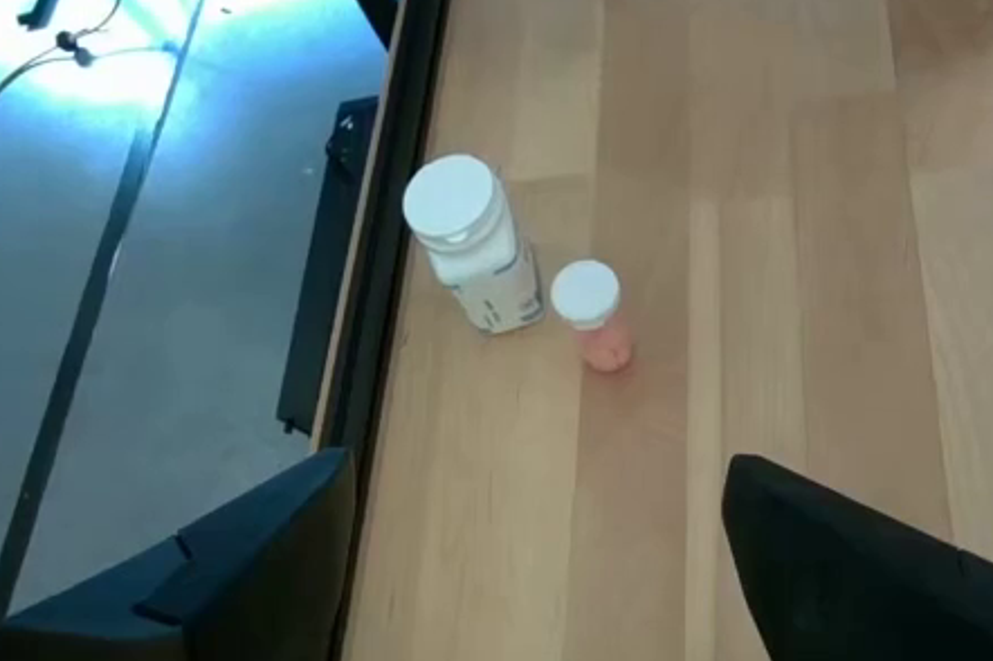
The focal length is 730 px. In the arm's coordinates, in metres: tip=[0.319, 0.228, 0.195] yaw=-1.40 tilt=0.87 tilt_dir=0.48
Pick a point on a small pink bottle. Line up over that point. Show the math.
Small pink bottle: pixel (587, 284)
Going straight down, the gripper lands at: (682, 629)
Error right in the image ~ -0.015 m
Error up in the image ~ 0.120 m
Image right, in the arm's axes = (cos(yaw), sin(yaw)) = (cos(-1.40), sin(-1.40)) = (0.170, -0.985)
Image up, in the arm's axes = (-sin(yaw), cos(yaw)) = (0.985, 0.170)
Move = error right * image right + error up * image up = -0.015 * (0.170, -0.985) + 0.120 * (0.985, 0.170) = (0.116, 0.035) m
Target = tip + move = (0.319, 0.228) + (0.116, 0.035) = (0.435, 0.263) m
Distance to move = sqrt(0.116**2 + 0.035**2) = 0.121 m
Lined up to begin with (within 0.02 m)? 0.121 >= 0.02, so no
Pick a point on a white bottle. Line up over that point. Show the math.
White bottle: pixel (457, 205)
Going straight down, the gripper lands at: (682, 629)
Error right in the image ~ -0.059 m
Error up in the image ~ 0.152 m
Image right, in the arm's axes = (cos(yaw), sin(yaw)) = (cos(-1.40), sin(-1.40)) = (0.170, -0.985)
Image up, in the arm's axes = (-sin(yaw), cos(yaw)) = (0.985, 0.170)
Move = error right * image right + error up * image up = -0.059 * (0.170, -0.985) + 0.152 * (0.985, 0.170) = (0.140, 0.084) m
Target = tip + move = (0.319, 0.228) + (0.140, 0.084) = (0.459, 0.312) m
Distance to move = sqrt(0.140**2 + 0.084**2) = 0.163 m
Lined up to begin with (within 0.02 m)? 0.163 >= 0.02, so no
